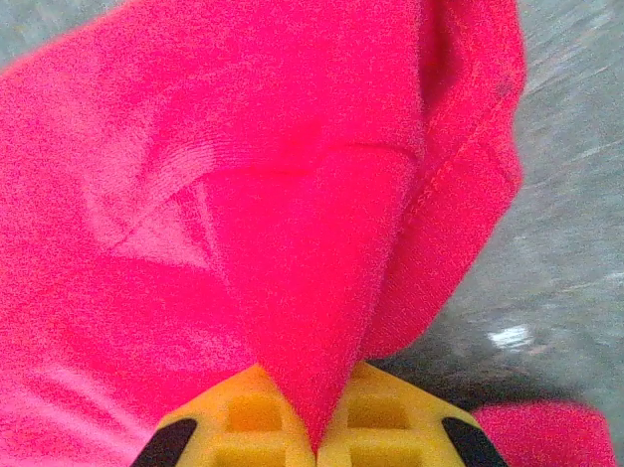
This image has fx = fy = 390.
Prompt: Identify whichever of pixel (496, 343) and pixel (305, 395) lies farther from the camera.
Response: pixel (496, 343)

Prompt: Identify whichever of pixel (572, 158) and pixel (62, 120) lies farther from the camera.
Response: pixel (62, 120)

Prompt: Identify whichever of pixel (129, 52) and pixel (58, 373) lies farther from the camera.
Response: pixel (58, 373)

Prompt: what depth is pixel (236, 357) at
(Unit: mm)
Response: 138

